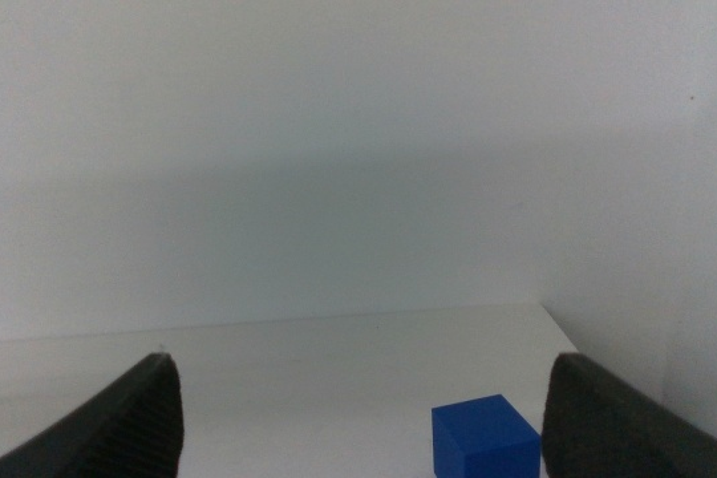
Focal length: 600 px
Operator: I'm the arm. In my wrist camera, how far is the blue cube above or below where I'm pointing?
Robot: Offset is 153 mm down.
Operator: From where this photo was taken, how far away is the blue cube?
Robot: 337 mm from the camera.
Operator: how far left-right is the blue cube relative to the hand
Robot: 79 mm to the right to line up with the blue cube.
